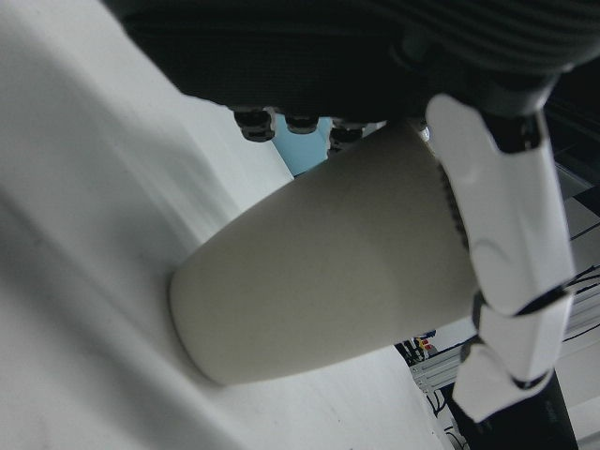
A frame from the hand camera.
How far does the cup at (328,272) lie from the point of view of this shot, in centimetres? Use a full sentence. The distance from the camera to the cup at (328,272) is 12.5 cm.
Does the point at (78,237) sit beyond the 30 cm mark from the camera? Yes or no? no
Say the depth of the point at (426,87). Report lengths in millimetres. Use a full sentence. The distance from the camera to the point at (426,87) is 81 mm.
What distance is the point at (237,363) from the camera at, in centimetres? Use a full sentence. The point at (237,363) has a depth from the camera of 15.1 cm.
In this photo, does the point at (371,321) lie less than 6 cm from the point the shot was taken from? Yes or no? no
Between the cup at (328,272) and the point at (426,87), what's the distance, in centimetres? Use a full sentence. The cup at (328,272) and the point at (426,87) are 6.1 cm apart.
